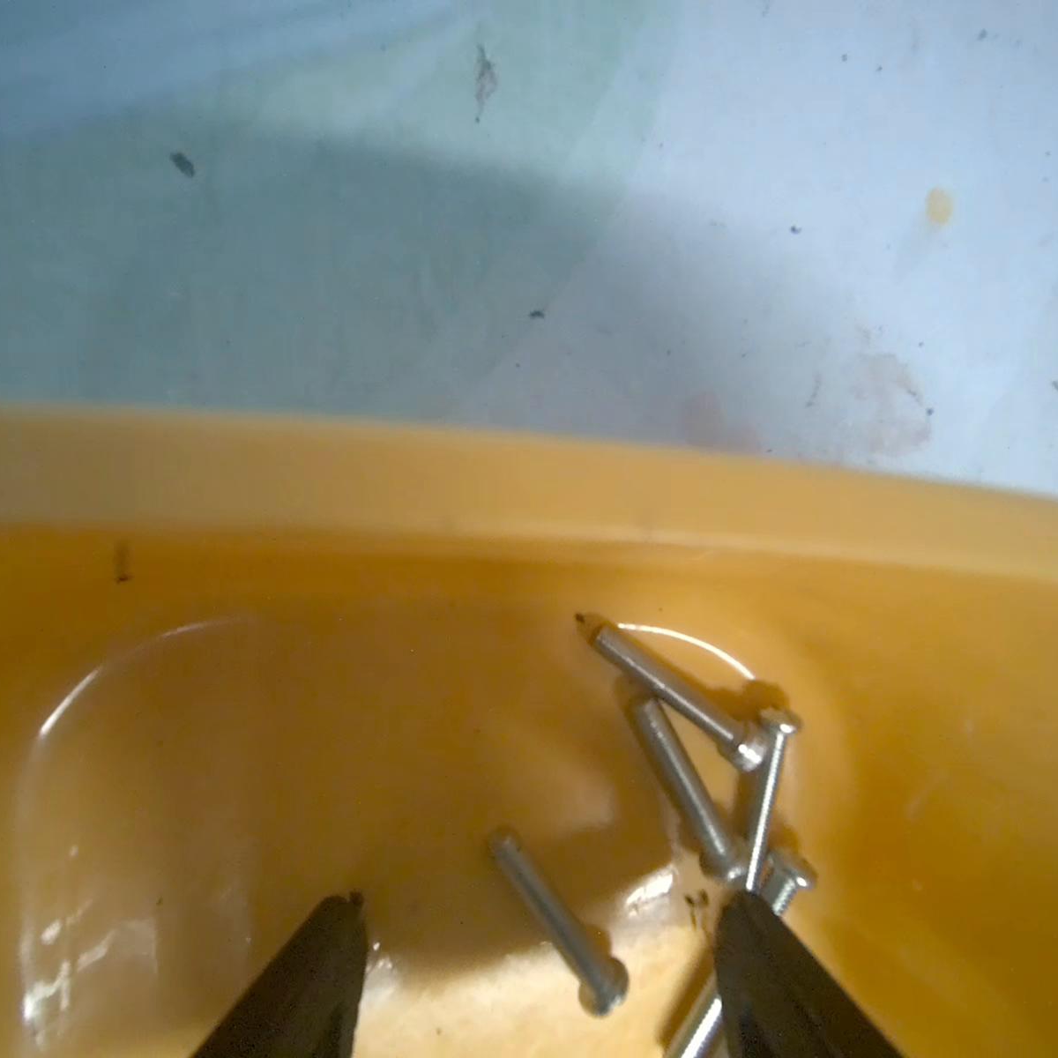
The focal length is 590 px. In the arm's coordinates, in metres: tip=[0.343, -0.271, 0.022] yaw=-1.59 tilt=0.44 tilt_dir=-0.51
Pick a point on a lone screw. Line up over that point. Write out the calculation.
Lone screw: pixel (559, 920)
Going straight down, the gripper lands at: (534, 888)
Offset right in the image ≈ 0.004 m
Offset up in the image ≈ -0.006 m
Image right, in the arm's axes = (cos(yaw), sin(yaw)) = (cos(-1.59), sin(-1.59)) = (-0.019, -1.000)
Image up, in the arm's axes = (-sin(yaw), cos(yaw)) = (1.000, -0.019)
Move = offset right * image right + offset up * image up = 0.004 * (-0.019, -1.000) + (-0.006) * (1.000, -0.019) = (-0.006, -0.004) m
Target = tip + move = (0.343, -0.271) + (-0.006, -0.004) = (0.337, -0.275) m
Distance to move = sqrt((-0.006)^2 + (-0.004)^2) = 0.007 m
Lined up before moving (within 0.02 m)? 0.007 < 0.02, so yes
